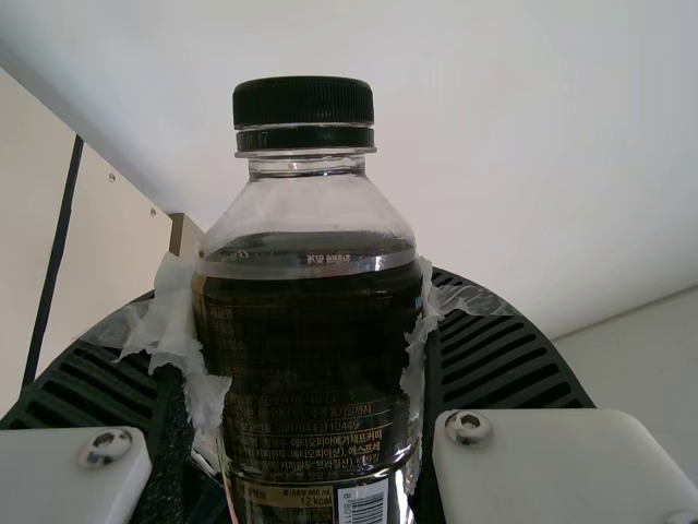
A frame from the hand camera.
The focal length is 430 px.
Please determine whether the surface at column 178, row 58 is closer to the camera than the surface at column 612, row 154. (Y/N)
=> Y
Does the surface at column 176, row 39 fall at a range of less than 94 cm from the camera? (Y/N)
=> Y
How far from the camera would you say the surface at column 50, row 159 is (centimetres)?
=> about 52.3 cm
